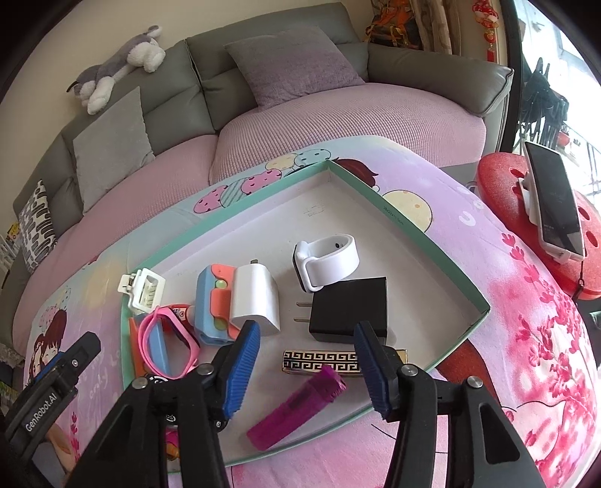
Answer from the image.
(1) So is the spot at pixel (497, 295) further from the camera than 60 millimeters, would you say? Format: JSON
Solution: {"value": true}
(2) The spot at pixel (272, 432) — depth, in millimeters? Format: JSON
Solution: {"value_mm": 118}
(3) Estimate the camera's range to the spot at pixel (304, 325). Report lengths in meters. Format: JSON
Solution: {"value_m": 0.173}
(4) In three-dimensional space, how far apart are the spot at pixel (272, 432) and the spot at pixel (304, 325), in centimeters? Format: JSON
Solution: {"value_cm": 8.4}
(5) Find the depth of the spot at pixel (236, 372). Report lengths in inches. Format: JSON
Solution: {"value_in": 3.1}
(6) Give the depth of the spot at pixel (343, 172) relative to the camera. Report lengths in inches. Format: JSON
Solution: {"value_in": 9.2}
